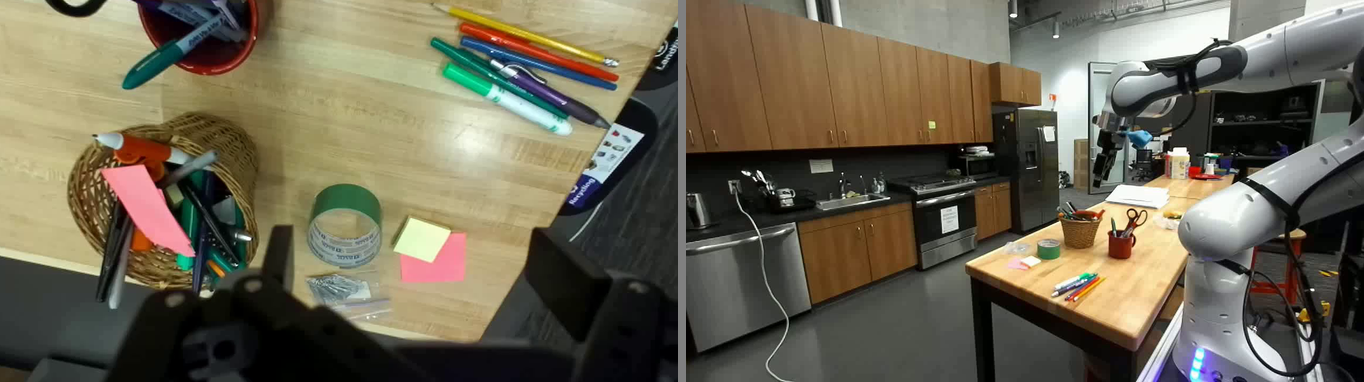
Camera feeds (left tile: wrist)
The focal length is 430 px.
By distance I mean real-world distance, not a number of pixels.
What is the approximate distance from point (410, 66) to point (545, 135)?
155mm

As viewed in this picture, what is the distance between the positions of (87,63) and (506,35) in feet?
1.320

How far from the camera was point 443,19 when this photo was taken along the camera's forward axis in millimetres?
379

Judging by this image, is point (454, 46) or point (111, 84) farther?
point (111, 84)

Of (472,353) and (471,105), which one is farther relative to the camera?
(471,105)

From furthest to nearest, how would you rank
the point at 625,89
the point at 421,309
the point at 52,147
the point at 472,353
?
the point at 421,309, the point at 52,147, the point at 625,89, the point at 472,353

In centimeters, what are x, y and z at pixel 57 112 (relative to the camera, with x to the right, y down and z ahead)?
(-30.6, -8.4, 46.2)

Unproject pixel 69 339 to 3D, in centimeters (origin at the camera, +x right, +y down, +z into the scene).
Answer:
(-147.8, 81.7, 232.9)

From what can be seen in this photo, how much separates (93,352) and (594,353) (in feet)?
9.327

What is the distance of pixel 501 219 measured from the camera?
0.487m

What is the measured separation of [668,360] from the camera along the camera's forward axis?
11.5 centimetres

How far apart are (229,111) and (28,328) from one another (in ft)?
8.432

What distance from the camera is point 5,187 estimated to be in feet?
1.720

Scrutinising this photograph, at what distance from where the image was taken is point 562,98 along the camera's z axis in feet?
1.311

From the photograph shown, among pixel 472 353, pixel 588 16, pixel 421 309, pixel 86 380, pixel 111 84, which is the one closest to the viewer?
pixel 472 353

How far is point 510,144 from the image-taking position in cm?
43.8

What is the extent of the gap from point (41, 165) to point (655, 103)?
1.621 meters

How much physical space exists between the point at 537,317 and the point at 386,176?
1.755 m

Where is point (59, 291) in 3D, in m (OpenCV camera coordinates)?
(-1.390, 0.501, 2.109)

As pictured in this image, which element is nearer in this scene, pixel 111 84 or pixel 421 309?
pixel 111 84

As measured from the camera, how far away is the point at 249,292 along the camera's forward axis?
10.9cm

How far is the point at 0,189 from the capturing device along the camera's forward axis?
1.730 feet

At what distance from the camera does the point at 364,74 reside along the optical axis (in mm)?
411
